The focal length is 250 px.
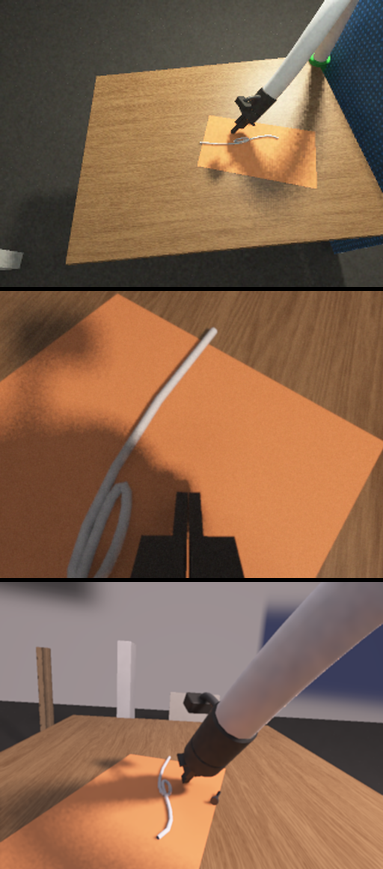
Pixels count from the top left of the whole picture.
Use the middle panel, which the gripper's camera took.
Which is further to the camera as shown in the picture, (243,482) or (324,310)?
(324,310)

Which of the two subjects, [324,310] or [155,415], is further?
[324,310]

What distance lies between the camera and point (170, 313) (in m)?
0.210

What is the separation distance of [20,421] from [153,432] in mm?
91

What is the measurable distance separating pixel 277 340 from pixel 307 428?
0.076m

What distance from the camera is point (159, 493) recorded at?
0.478ft

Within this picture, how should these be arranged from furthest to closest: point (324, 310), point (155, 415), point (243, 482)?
point (324, 310) > point (155, 415) > point (243, 482)

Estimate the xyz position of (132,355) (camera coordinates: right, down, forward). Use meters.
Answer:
(-0.045, -0.060, 0.190)

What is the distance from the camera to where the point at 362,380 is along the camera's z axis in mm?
176

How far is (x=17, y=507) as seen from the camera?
5.66 inches

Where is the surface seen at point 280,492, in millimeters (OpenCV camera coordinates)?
(50, 33, 144)

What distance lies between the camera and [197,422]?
0.165 m

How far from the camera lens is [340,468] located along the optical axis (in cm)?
14.9

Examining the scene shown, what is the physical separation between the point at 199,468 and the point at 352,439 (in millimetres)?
96

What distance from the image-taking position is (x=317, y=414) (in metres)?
0.165

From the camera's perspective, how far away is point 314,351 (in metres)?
0.188

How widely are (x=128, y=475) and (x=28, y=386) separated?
0.104 metres

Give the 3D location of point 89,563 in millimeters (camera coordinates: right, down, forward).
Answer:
(-51, 65, 127)

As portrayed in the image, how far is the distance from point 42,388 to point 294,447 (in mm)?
176

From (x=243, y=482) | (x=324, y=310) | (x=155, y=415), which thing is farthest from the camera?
(x=324, y=310)

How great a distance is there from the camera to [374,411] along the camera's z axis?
16.6 cm
